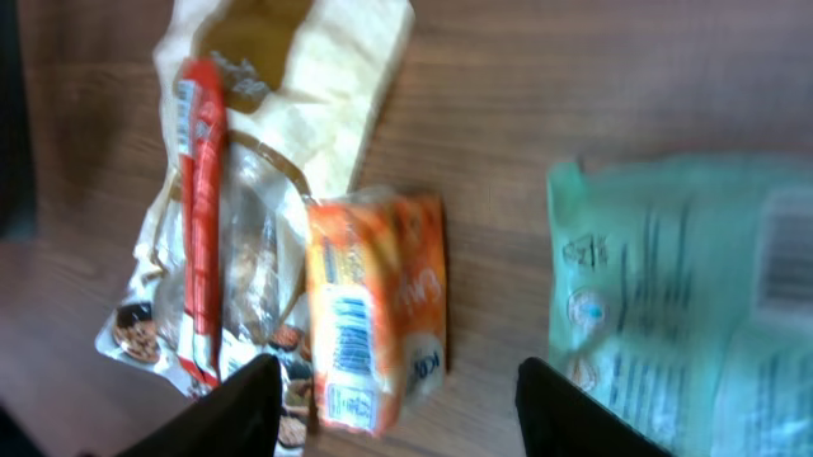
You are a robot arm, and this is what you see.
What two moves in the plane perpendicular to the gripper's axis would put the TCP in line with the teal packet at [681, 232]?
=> 6.9 cm to the right and 2.8 cm up
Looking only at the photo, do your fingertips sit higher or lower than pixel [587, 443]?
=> Higher
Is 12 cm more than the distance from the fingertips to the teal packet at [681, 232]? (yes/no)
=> Yes
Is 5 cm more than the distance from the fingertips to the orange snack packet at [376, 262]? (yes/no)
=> Yes
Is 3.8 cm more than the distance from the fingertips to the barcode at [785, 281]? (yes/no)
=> No
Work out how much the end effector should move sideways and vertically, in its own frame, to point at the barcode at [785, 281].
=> 8.6 cm to the right and 2.2 cm up
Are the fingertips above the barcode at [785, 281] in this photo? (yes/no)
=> No
